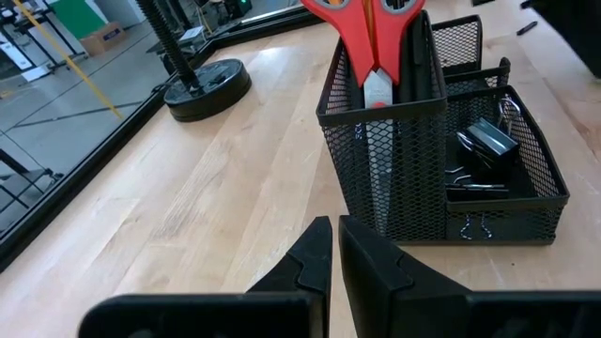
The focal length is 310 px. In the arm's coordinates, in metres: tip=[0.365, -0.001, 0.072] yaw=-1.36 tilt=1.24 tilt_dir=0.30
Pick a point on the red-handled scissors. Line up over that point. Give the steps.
Red-handled scissors: pixel (377, 27)
Spot straight below the gripper: (362, 323)
Error right in the image ≈ 0.039 m
Error up in the image ≈ 0.107 m
Image right, in the arm's axes = (cos(yaw), sin(yaw)) = (cos(-1.36), sin(-1.36)) = (0.209, -0.978)
Image up, in the arm's axes = (-sin(yaw), cos(yaw)) = (0.978, 0.209)
Move = error right · image right + error up · image up = 0.039 · (0.209, -0.978) + 0.107 · (0.978, 0.209) = (0.113, -0.016) m
Goal = tip + move = (0.365, -0.001) + (0.113, -0.016) = (0.478, -0.017) m
Length of the move = √(0.113² + (-0.016)²) = 0.114 m
Lined up to begin with (within 0.02 m)? 0.114 ≥ 0.02, so no
